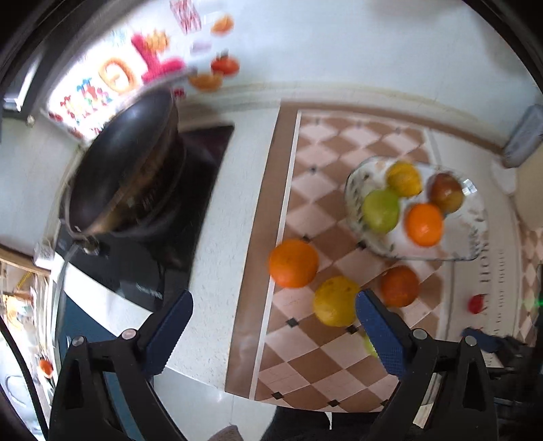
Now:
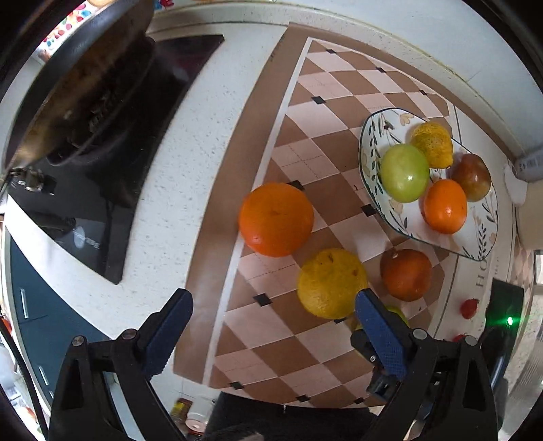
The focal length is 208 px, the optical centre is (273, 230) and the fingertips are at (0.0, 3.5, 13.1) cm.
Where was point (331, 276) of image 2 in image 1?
[332, 293]
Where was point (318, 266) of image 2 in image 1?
[323, 287]
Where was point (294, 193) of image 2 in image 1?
[303, 245]
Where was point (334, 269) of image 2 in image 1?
[333, 288]
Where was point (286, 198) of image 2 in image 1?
[297, 248]
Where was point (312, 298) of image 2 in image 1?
[322, 312]
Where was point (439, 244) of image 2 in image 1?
[425, 256]
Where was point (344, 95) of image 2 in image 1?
[332, 159]
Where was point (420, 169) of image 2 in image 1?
[391, 204]
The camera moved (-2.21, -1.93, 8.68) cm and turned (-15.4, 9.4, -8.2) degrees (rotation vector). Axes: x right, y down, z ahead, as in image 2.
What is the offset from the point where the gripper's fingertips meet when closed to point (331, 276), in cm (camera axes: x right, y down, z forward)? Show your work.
In image 1: (332, 293)
Lens distortion: small
Corrected for the turn = (332, 293) rotated by (15.4, -9.4, 8.2) degrees = (290, 239)
Disparity in x = 290 − 331 = -41 px
Pixels from centre = 290 − 273 = 17 px
Depth = (focal length × move right − pixels from centre × move ahead) / disparity = (208 × (-2.21) − 17 × 8.68) / (-41) = (-459.68 − 147.56) / (-41) = -607.24 / (-41) = 14.8 cm
Right of the camera ≈ 4.3 cm
Down from the camera ≈ 3.4 cm
Offset = (right, down, depth) − fingertips = (4.3, 3.4, 14.8) − (0.0, 3.5, 13.1) = (4.3, -0.1, 1.7) cm
Would closing now pinch that exact spot? no
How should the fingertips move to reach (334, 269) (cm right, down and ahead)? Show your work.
In image 1: (333, 288)
Lens distortion: small
Corrected for the turn = (333, 288) rotated by (15.4, -9.4, 8.2) degrees = (291, 235)
Disparity in x = 291 − 334 = -43 px
Pixels from centre = 291 − 273 = 18 px
Depth = (focal length × move right − pixels from centre × move ahead) / disparity = (208 × (-2.21) − 18 × 8.68) / (-43) = (-459.68 − 156.24) / (-43) = -615.92 / (-43) = 14.3 cm
Right of the camera ≈ 4.4 cm
Down from the camera ≈ 2.8 cm
Offset = (right, down, depth) − fingertips = (4.4, 2.8, 14.3) − (0.0, 3.5, 13.1) = (4.4, -0.7, 1.2) cm
Would closing now pinch that exact spot? maybe
